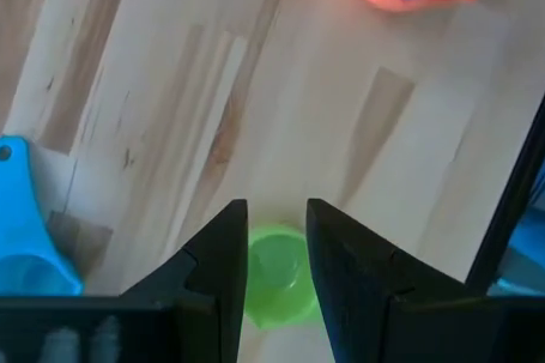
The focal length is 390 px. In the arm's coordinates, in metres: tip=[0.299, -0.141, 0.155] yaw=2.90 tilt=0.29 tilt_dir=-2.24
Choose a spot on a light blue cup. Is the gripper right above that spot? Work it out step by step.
Light blue cup: pixel (11, 230)
Going straight down, the gripper lands at: (232, 158)
Gap right in the picture ≈ -0.139 m
Gap up in the picture ≈ -0.039 m
Picture right, in the arm's axes = (cos(yaw), sin(yaw)) = (cos(2.90), sin(2.90)) = (-0.971, 0.239)
Picture up, in the arm's axes = (-sin(yaw), cos(yaw)) = (-0.239, -0.971)
Move = gap right * picture right + gap up * picture up = -0.139 * (-0.971, 0.239) + (-0.039) * (-0.239, -0.971) = (0.144, 0.005) m
New position = tip + move = (0.299, -0.141) + (0.144, 0.005) = (0.443, -0.136) m
Length of the move = sqrt(0.144^2 + 0.005^2) = 0.144 m
Lined up (within 0.02 m)? 0.144 >= 0.02, so no
